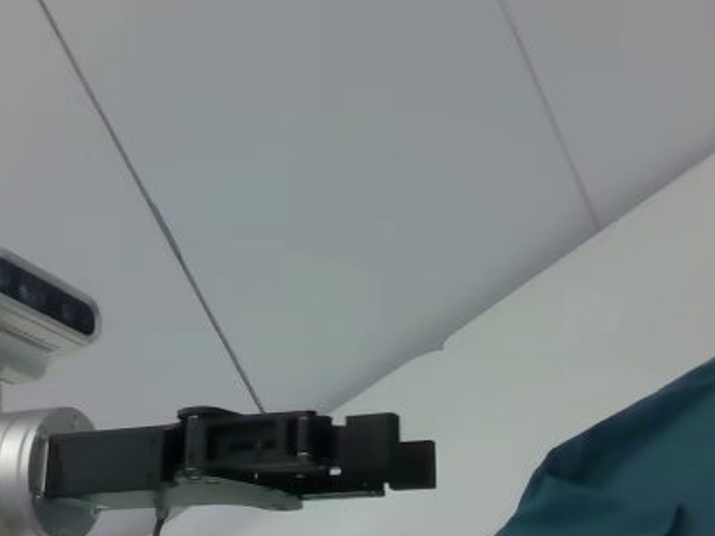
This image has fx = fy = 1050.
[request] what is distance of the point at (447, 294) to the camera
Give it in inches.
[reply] Approximately 38.1 inches.
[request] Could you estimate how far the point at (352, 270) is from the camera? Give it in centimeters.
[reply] Approximately 92.5 centimeters.
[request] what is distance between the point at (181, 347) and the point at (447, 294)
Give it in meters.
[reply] Approximately 0.255 meters.
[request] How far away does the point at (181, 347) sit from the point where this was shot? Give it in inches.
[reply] Approximately 33.9 inches.
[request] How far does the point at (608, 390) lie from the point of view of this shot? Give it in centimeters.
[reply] Approximately 68.2 centimeters.
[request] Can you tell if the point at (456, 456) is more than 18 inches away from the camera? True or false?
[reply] True.
